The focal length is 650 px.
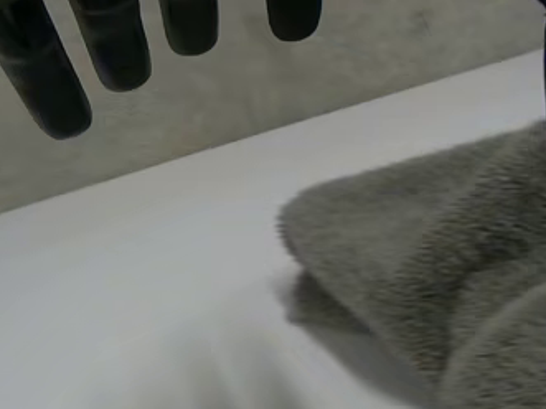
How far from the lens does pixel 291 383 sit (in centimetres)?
27.9

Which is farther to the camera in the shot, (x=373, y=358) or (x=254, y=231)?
(x=254, y=231)

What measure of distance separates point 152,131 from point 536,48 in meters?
0.484

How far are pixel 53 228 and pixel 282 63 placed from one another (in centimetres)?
30.5

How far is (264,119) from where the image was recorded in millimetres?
741

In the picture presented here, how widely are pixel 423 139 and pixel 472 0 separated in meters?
0.289

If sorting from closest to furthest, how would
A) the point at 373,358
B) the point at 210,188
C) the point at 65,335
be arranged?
the point at 373,358 < the point at 65,335 < the point at 210,188

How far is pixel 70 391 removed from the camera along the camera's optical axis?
32.0cm

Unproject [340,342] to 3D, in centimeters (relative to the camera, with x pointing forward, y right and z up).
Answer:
(30.0, 3.2, -6.5)

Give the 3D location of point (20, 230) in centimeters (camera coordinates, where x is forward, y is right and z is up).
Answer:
(61.2, -23.1, -2.5)

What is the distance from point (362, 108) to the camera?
2.421 ft

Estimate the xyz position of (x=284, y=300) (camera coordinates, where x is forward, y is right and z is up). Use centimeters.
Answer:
(35.1, 0.7, -5.3)

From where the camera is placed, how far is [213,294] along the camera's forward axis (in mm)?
383

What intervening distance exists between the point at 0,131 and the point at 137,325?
0.384 meters

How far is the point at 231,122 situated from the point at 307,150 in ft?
0.448

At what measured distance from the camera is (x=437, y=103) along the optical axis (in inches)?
26.82

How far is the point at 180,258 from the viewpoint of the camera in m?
0.450

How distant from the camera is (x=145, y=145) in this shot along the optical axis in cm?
71.3

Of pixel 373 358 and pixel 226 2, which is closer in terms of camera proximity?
pixel 373 358

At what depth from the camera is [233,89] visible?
2.374ft

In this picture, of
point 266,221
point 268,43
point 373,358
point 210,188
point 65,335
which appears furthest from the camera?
point 268,43

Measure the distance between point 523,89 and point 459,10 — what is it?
0.556ft
